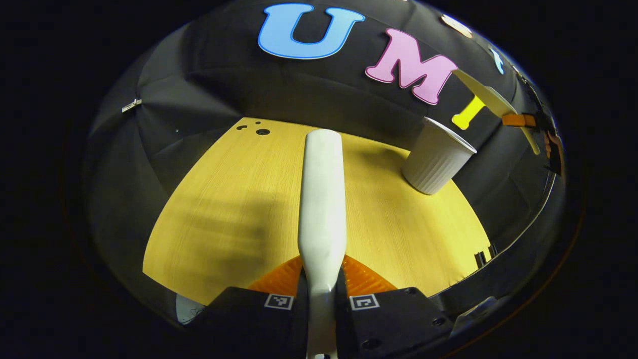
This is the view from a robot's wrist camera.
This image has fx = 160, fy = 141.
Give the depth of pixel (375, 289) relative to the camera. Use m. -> 0.074 meters
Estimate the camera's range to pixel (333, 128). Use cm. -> 69.1 centimeters
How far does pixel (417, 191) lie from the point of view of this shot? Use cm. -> 49.8 centimeters
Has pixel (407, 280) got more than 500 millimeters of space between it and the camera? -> No
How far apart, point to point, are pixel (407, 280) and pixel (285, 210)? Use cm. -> 32.1 centimeters
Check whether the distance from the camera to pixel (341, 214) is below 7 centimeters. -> No
